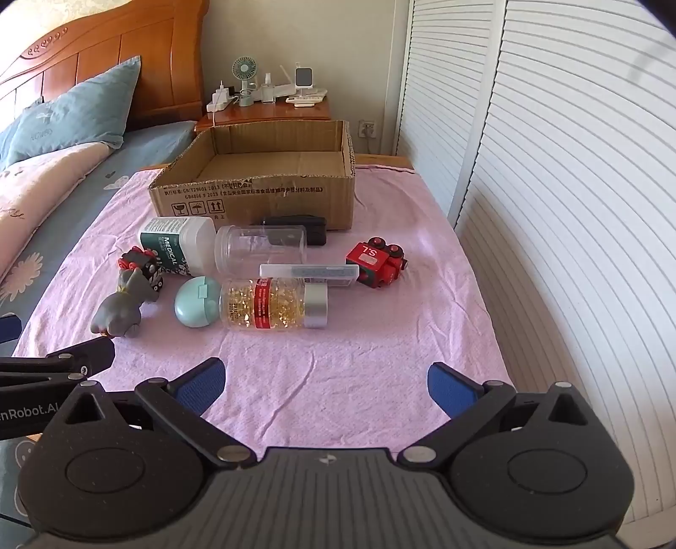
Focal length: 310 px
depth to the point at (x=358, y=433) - 0.22 m.
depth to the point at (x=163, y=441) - 0.06 m.
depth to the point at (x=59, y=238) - 0.53 m.
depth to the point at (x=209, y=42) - 0.97 m.
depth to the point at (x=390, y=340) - 0.28 m.
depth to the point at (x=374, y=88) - 1.22 m.
